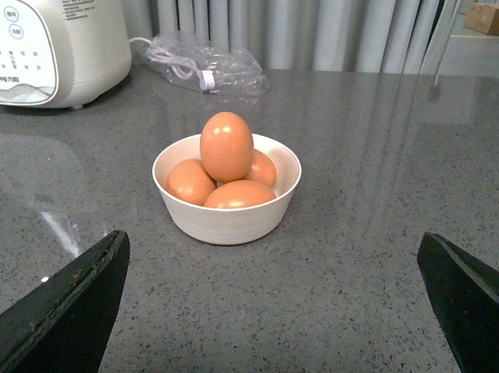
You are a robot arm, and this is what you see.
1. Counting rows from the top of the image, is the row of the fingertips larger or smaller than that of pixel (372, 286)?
The row number is smaller for the fingertips.
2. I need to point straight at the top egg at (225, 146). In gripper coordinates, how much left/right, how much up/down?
Aligning the claw with the top egg at (225, 146) in gripper coordinates takes 0.019 meters left and 0.053 meters down.
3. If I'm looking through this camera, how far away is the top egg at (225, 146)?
Approximately 0.266 meters.
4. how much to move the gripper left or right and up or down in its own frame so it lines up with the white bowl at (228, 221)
The in-plane displacement from the gripper axis to the white bowl at (228, 221) amounts to 0.015 meters left and 0.087 meters down.
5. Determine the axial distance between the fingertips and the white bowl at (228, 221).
Close to 0.116 meters.
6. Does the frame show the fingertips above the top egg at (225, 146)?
No.
